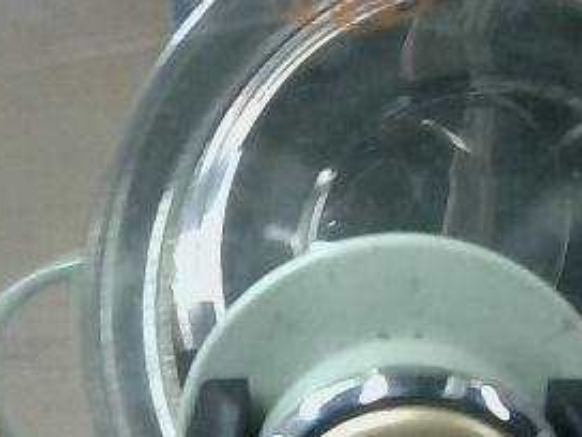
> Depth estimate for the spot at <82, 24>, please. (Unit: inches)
Around 14.2 inches.
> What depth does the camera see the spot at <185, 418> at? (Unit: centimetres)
Around 15.5 centimetres.
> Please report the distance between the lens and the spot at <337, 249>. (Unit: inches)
Around 6.0 inches.
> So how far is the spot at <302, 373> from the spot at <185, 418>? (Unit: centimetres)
Around 2.1 centimetres.
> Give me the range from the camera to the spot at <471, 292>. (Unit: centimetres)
Around 15.0 centimetres.
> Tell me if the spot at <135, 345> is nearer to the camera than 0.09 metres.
Nope.
